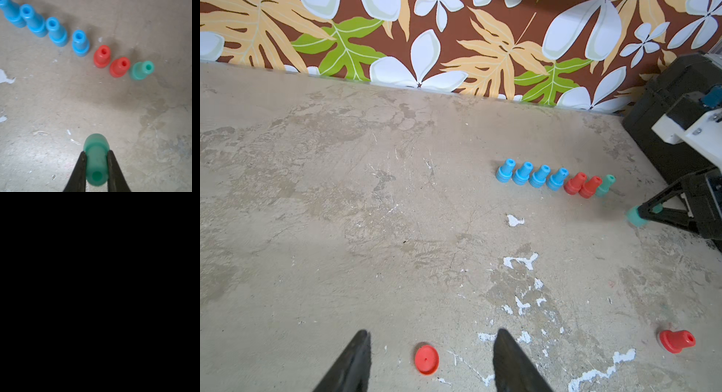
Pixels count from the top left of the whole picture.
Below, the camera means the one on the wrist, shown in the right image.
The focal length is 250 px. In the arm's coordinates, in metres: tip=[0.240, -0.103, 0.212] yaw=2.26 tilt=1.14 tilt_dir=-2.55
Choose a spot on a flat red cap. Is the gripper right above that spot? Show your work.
Flat red cap: pixel (426, 359)
Spot straight below the gripper: (393, 383)
Error right in the picture: about 0.033 m
Error up in the picture: about 0.021 m
Picture right, in the arm's axes = (cos(yaw), sin(yaw)) = (cos(2.26), sin(2.26)) = (-0.636, 0.772)
Picture up, in the arm's axes = (-sin(yaw), cos(yaw)) = (-0.772, -0.636)
Move = error right * picture right + error up * picture up = 0.033 * (-0.636, 0.772) + 0.021 * (-0.772, -0.636) = (-0.037, 0.012) m
Goal = tip + move = (0.240, -0.103) + (-0.037, 0.012) = (0.203, -0.091) m
Distance to move = sqrt((-0.037)^2 + 0.012^2) = 0.039 m
Lined up (within 0.02 m)? 0.039 >= 0.02, so no
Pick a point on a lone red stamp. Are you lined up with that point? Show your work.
Lone red stamp: pixel (676, 339)
Spot straight below the gripper: (393, 383)
Error right in the picture: about 0.361 m
Error up in the picture: about 0.048 m
Picture right, in the arm's axes = (cos(yaw), sin(yaw)) = (cos(2.26), sin(2.26)) = (-0.636, 0.772)
Picture up, in the arm's axes = (-sin(yaw), cos(yaw)) = (-0.772, -0.636)
Move = error right * picture right + error up * picture up = 0.361 * (-0.636, 0.772) + 0.048 * (-0.772, -0.636) = (-0.267, 0.248) m
Goal = tip + move = (0.240, -0.103) + (-0.267, 0.248) = (-0.027, 0.145) m
Distance to move = sqrt((-0.267)^2 + 0.248^2) = 0.364 m
Lined up (within 0.02 m)? 0.364 >= 0.02, so no
